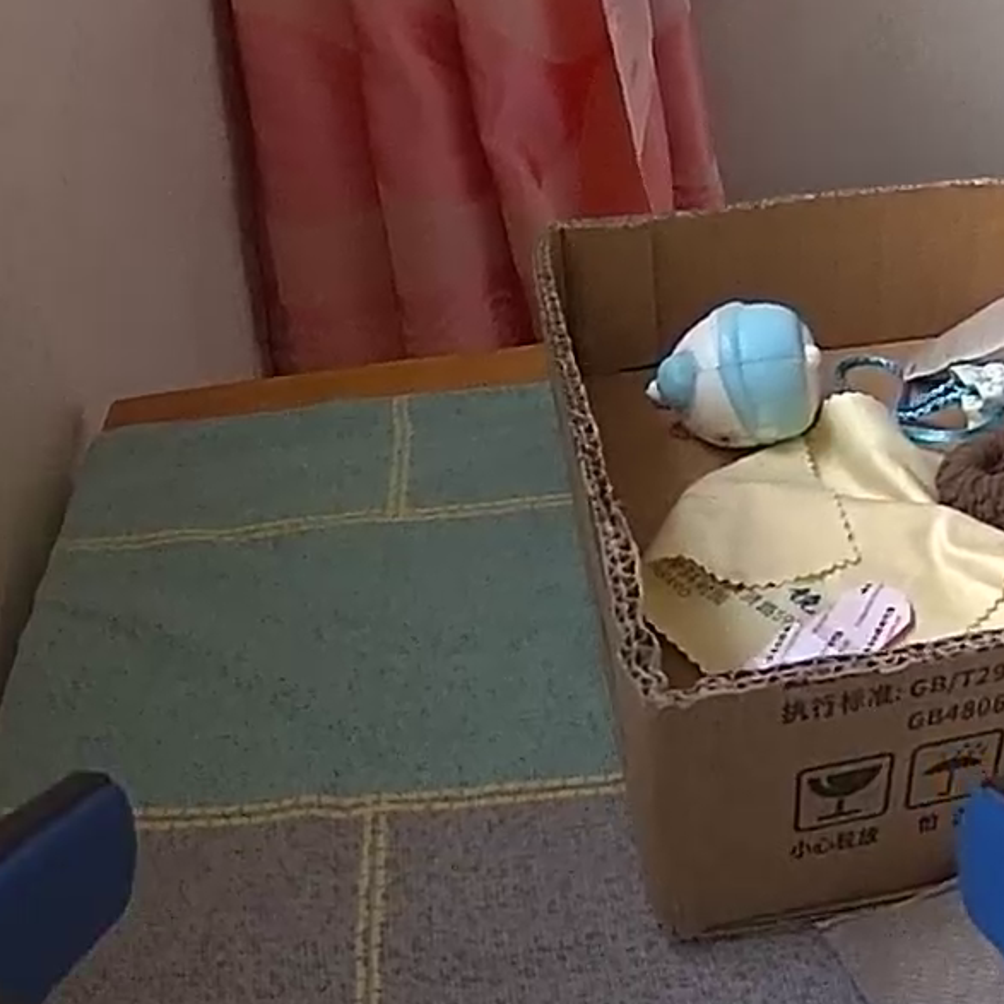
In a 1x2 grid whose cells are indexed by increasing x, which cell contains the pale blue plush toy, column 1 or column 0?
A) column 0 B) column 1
B
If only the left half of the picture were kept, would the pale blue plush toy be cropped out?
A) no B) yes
B
